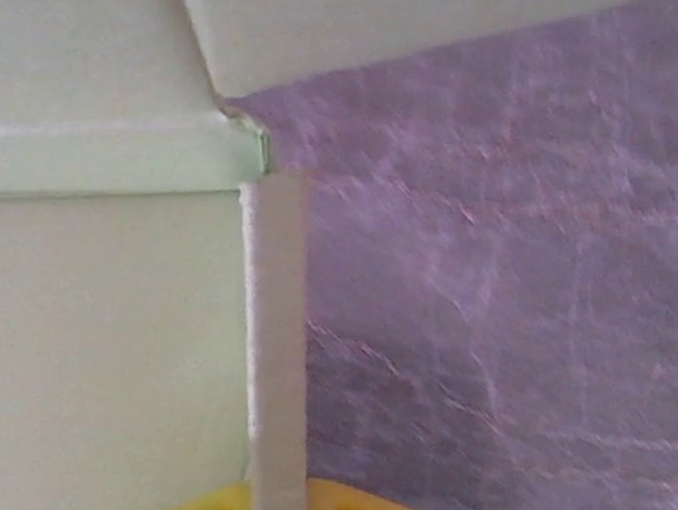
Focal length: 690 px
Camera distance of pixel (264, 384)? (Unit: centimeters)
7.0 cm
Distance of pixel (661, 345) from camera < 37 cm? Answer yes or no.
yes
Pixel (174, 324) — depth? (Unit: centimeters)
13.0 cm
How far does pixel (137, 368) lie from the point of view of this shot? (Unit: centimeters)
13.1 cm
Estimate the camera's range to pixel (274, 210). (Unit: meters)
0.071 m
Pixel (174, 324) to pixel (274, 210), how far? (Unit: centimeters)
6.7 cm
